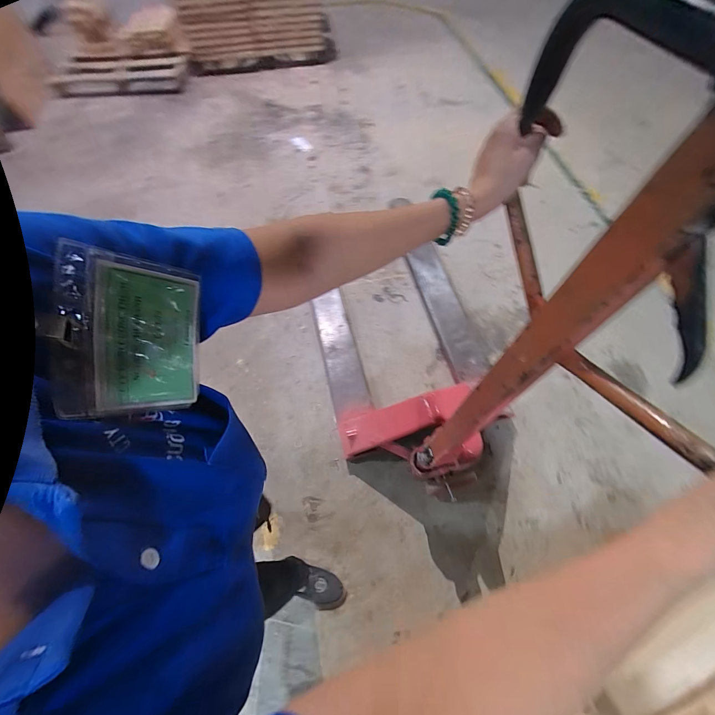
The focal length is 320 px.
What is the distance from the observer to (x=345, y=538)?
1.075 metres

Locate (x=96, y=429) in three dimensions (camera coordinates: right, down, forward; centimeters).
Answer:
(-14.7, 4.0, 17.9)

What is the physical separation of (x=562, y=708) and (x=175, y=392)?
28.3 cm

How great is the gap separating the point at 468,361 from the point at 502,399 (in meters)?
0.913

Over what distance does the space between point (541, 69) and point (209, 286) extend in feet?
1.245

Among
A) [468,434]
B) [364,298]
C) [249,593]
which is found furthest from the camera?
[364,298]

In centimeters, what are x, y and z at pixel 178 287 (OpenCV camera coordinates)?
(-12.6, -4.9, 22.4)

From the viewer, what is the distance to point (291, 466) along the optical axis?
117.8cm

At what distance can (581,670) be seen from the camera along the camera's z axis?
166 mm

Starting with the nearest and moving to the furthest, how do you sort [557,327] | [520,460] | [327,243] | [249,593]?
[249,593] → [327,243] → [557,327] → [520,460]

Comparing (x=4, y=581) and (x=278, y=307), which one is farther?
(x=278, y=307)

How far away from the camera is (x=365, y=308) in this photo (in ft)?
4.909

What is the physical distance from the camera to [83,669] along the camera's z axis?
0.137m

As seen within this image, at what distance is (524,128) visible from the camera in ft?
1.178

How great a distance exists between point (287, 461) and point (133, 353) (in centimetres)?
106.8

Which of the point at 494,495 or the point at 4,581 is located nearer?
the point at 4,581

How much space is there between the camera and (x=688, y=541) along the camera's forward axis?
189 mm

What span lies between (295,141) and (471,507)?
206.1cm

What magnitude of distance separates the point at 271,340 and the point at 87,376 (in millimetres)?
1203

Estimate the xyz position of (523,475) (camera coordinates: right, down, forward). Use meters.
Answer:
(0.642, 0.458, 1.226)

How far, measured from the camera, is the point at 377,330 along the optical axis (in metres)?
1.457

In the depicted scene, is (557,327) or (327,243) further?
(557,327)

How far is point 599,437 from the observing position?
4.082ft
